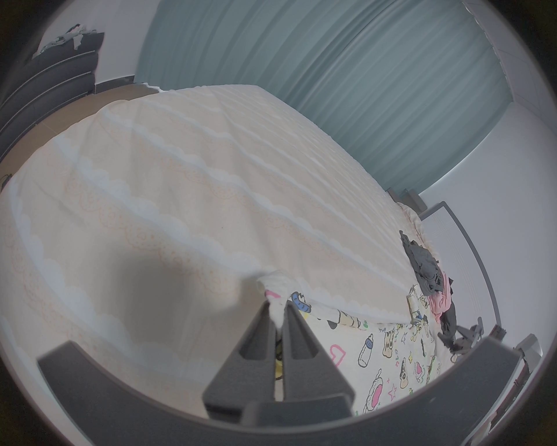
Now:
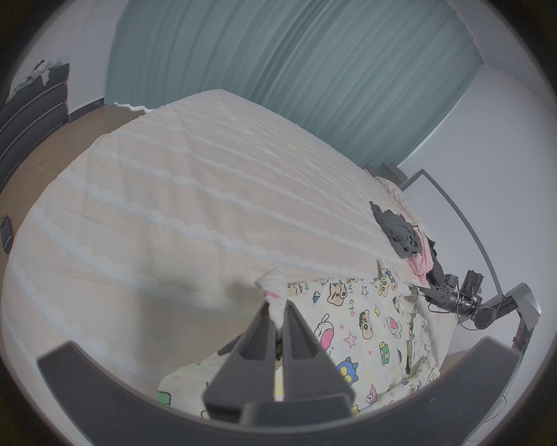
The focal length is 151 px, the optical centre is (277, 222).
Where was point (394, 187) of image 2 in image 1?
[415, 216]
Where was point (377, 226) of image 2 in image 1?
[407, 260]
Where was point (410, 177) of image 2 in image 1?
[430, 207]
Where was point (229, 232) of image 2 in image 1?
[289, 268]
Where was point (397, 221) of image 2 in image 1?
[427, 256]
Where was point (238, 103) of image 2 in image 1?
[277, 103]
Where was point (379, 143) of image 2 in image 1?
[405, 168]
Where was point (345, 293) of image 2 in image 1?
[392, 343]
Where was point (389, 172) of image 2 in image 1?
[410, 199]
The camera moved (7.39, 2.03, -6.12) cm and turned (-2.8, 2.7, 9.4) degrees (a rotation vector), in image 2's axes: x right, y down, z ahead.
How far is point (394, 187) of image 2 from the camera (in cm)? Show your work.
In image 1: (415, 216)
Lens distortion: too large to triangulate
Depth ≈ 117.6 cm
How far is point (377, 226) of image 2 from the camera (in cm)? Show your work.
In image 1: (407, 260)
Lens distortion: too large to triangulate
Depth ≈ 50.0 cm
